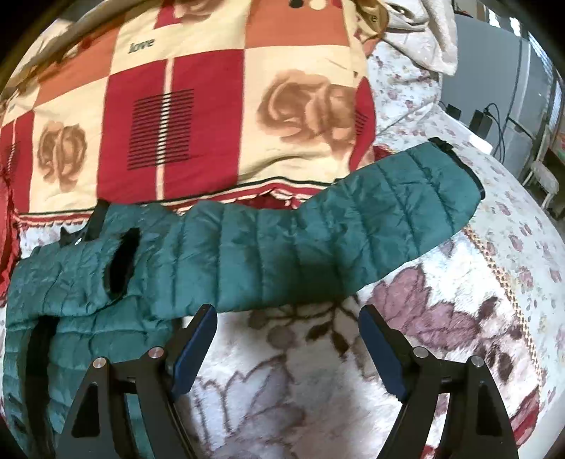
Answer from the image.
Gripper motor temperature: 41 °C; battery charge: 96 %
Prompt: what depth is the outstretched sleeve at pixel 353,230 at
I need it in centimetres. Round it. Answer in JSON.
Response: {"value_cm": 25}

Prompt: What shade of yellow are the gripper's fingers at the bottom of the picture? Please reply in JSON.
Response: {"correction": "The gripper's fingers are not yellow", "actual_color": "black"}

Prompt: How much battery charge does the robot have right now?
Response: The battery charge is at 96 %.

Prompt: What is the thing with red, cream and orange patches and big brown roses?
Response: A patterned blanket

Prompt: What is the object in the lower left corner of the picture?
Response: A jacket

